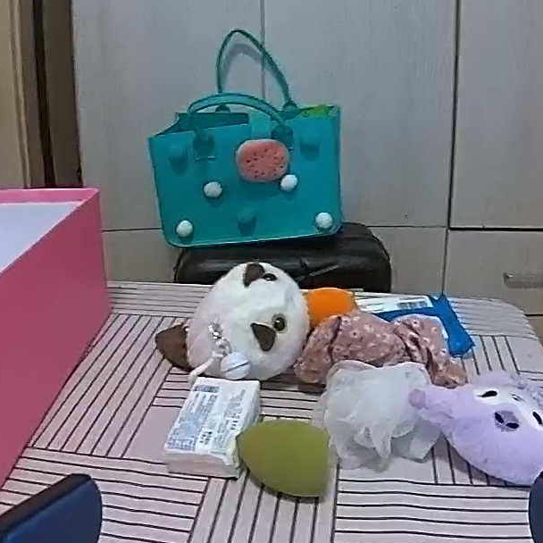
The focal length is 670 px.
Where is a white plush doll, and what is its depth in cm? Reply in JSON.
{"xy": [247, 334], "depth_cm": 42.5}
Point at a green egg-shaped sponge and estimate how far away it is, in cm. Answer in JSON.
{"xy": [288, 459], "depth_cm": 34.5}
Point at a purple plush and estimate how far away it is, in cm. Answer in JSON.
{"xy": [502, 428], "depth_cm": 35.5}
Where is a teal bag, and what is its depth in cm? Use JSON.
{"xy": [247, 191], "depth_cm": 106.7}
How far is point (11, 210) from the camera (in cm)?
52.2
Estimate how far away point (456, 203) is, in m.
1.270
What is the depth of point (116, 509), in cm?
33.9
